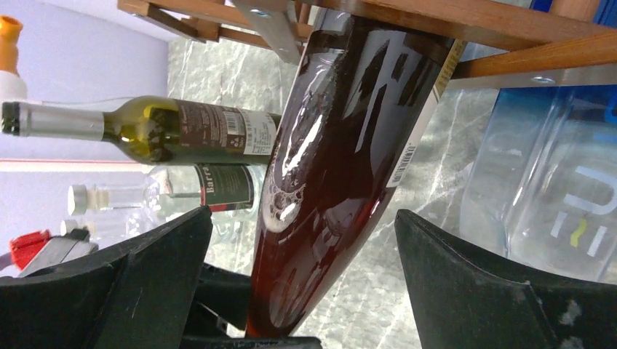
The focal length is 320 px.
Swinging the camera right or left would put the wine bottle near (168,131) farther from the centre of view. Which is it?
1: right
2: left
1: right
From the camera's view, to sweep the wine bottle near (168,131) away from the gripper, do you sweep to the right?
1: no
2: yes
1: no
